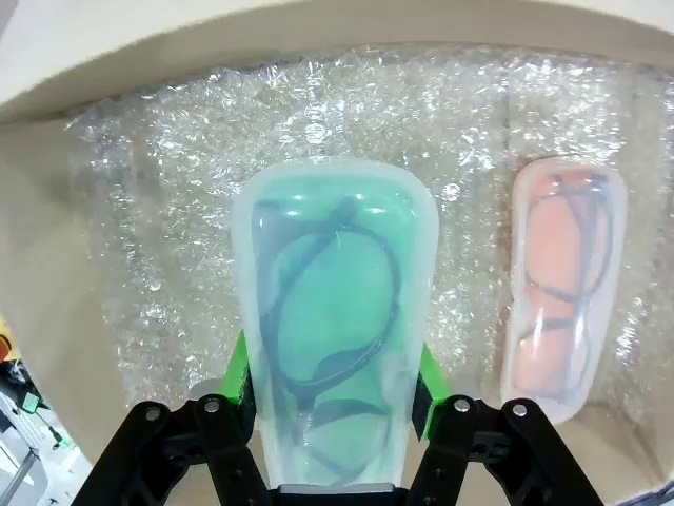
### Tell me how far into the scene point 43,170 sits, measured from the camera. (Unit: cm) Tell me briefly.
The camera is separated from point 43,170 by 14.0 cm.

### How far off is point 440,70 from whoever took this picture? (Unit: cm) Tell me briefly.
The depth of point 440,70 is 16.0 cm.

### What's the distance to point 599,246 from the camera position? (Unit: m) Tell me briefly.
Along the camera's viewing axis, point 599,246 is 0.165 m out.

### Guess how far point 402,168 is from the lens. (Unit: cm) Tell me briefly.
Measured from the camera, point 402,168 is 18.0 cm away.

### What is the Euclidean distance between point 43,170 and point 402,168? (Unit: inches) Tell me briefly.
distance from point 43,170 to point 402,168 is roughly 6.9 in

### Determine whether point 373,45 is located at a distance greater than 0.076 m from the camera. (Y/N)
Y

